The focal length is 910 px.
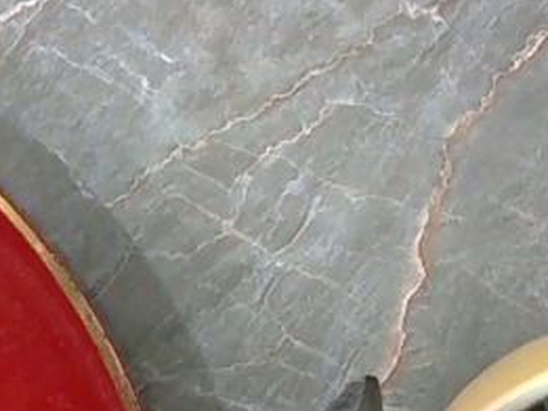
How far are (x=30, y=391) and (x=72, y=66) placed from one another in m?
0.082

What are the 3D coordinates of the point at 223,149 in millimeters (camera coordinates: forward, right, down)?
(234, -11, -13)

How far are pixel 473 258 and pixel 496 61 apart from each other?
0.173 feet

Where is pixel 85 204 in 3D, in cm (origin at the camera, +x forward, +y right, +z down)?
(23.4, -4.4, 0.0)

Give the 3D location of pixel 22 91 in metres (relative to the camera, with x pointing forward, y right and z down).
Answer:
(0.245, -0.060, -0.027)

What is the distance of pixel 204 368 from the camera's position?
0.218 meters

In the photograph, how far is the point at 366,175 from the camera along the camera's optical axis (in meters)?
0.227

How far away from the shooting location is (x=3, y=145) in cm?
24.2

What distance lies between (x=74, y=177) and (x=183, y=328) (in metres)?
0.047

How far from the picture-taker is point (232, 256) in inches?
8.86

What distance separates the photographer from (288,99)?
23.5 cm

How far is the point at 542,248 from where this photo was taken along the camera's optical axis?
8.46 inches

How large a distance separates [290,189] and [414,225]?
0.104 feet

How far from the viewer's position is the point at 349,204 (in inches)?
8.86

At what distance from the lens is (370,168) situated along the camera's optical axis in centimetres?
22.7

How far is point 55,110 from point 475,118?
0.341 ft

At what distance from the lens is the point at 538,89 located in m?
0.228
